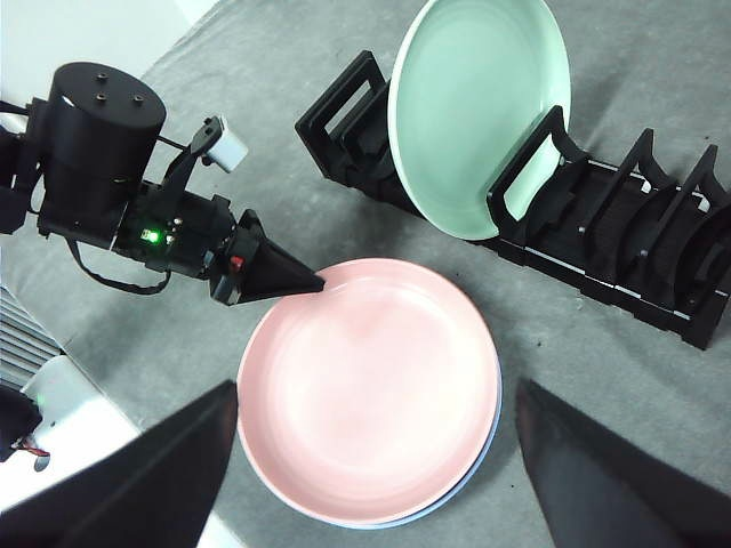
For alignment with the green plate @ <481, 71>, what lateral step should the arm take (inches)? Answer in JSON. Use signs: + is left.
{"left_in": -3.4}
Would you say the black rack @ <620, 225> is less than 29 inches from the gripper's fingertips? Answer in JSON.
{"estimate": true}
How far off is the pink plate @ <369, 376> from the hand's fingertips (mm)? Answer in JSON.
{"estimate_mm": 309}
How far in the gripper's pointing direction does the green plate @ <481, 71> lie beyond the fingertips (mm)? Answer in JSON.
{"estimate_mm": 339}
